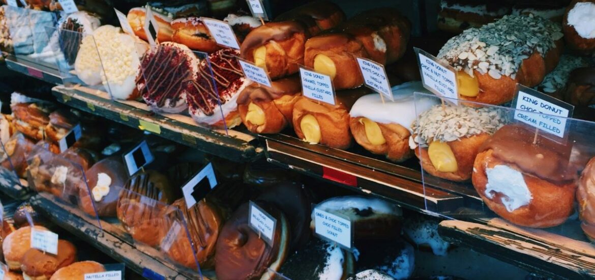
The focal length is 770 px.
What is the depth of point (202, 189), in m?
1.341
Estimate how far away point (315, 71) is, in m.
1.044
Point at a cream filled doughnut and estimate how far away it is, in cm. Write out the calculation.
Position in the image: (388, 120)
Opposite edges: (360, 144), (424, 88)
Size in pixels = √((424 − 360)² + (144 − 88)²) = 85 px
Real size ≈ 11.1 cm
Distance = focal length × real size ÷ size in pixels = 770 × 11.1 ÷ 85 = 100.6 cm
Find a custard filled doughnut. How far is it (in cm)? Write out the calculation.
Position in the image: (503, 56)
Opposite edges: (457, 73), (561, 36)
Size in pixels = √((561 − 457)² + (73 − 36)²) = 110 px
Real size ≈ 13.1 cm
Distance = focal length × real size ÷ size in pixels = 770 × 13.1 ÷ 110 = 91.7 cm
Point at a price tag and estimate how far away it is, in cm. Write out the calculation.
Position in the image: (541, 111)
Opposite edges: (515, 98), (566, 123)
Size in pixels = √((566 − 515)² + (123 − 98)²) = 57 px
Real size ≈ 6.1 cm
Distance = focal length × real size ÷ size in pixels = 770 × 6.1 ÷ 57 = 82.4 cm
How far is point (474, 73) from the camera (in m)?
0.907
